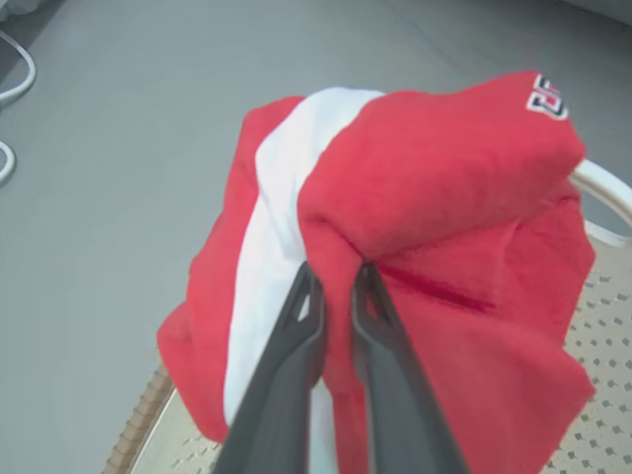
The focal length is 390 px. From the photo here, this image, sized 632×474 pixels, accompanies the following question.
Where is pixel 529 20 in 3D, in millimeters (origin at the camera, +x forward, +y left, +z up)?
(375, -219, 223)

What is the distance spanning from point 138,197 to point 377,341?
39.1 centimetres

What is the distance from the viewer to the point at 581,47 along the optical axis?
1.167 feet

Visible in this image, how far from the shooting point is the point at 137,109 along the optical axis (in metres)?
0.438

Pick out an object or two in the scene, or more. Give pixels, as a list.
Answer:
- white handle (619,203)

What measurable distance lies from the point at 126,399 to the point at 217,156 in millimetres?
244

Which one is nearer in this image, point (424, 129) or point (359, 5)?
point (424, 129)

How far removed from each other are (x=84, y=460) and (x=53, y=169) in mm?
298

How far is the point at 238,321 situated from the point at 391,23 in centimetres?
40.5

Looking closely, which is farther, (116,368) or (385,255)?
(116,368)

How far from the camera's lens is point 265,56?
0.426 m

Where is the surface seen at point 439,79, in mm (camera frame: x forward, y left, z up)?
(379, -125, 159)

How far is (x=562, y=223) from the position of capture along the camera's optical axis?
0.113 meters

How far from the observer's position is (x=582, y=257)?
0.115 metres

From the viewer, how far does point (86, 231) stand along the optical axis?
0.408 meters

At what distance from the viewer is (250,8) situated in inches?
17.63

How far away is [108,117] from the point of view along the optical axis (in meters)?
0.442

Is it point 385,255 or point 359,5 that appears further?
point 359,5
